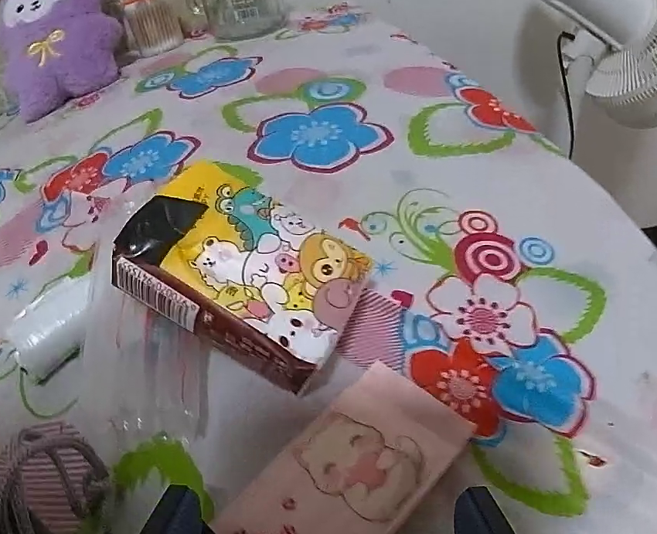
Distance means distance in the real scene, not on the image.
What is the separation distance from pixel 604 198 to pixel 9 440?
0.946 feet

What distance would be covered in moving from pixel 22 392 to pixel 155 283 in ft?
0.325

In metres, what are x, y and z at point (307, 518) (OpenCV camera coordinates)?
(-0.006, 0.065, 0.112)

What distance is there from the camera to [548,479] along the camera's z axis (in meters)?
0.117

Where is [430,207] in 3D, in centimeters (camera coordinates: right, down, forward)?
(4.5, -2.8, 21.0)

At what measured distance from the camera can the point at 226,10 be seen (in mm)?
435

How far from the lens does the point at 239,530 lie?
112mm

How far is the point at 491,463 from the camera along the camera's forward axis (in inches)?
4.87

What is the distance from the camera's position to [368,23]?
444mm

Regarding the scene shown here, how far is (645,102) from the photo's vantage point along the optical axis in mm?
480

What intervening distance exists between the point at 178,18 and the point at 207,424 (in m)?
0.509

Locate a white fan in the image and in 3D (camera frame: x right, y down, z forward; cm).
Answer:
(639, 37), at (39.2, -32.6, 47.2)

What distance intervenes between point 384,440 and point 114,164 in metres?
0.262

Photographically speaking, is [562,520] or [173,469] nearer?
[562,520]

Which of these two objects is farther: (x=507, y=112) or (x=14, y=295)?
(x=507, y=112)

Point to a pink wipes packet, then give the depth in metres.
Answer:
[346, 508], 0.113 metres

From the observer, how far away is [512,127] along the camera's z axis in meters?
0.260

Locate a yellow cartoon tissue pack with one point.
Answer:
(252, 284)

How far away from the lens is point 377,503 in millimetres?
113
